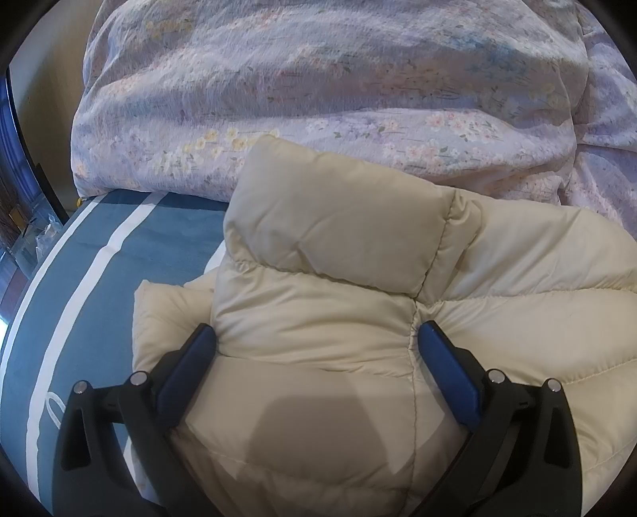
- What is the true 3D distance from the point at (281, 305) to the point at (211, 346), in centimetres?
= 3.9
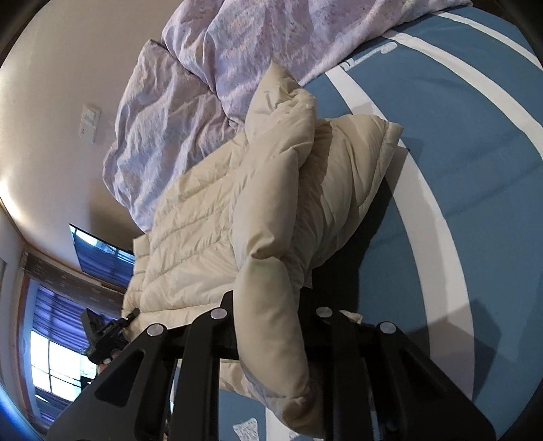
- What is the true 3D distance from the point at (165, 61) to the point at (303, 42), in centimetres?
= 33.3
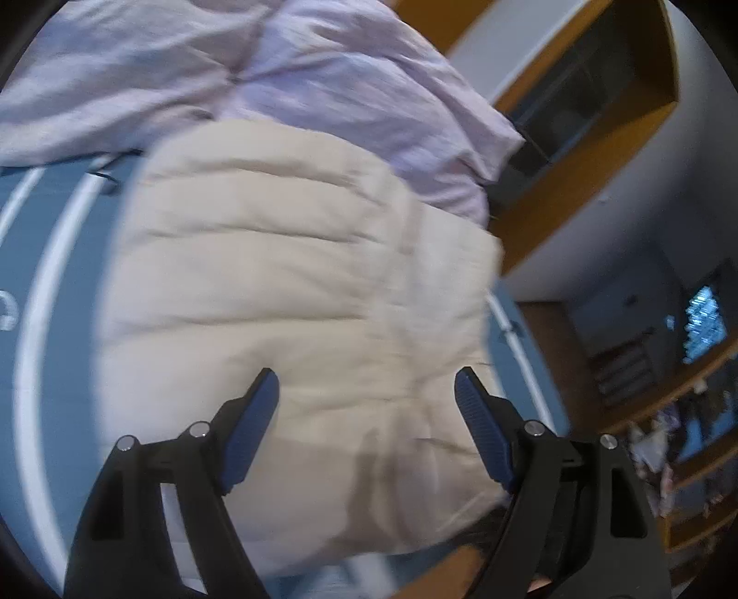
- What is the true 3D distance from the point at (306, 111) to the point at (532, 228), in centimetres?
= 152.6
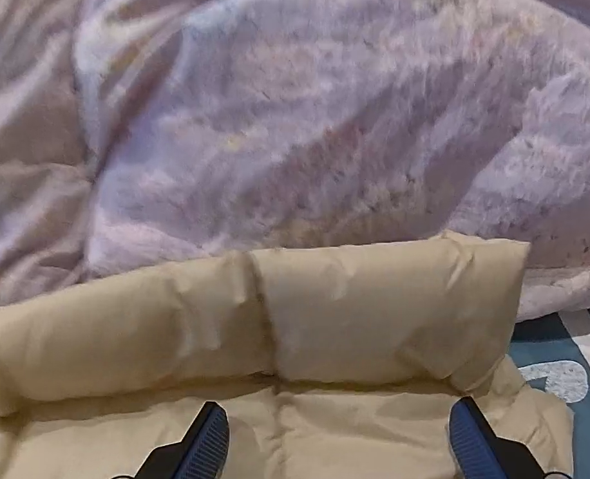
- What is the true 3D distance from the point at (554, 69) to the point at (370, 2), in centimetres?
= 10.0
